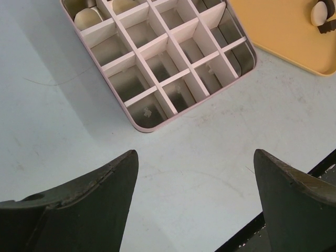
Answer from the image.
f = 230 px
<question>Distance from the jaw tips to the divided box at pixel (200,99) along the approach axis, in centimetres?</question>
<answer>roughly 14 cm</answer>
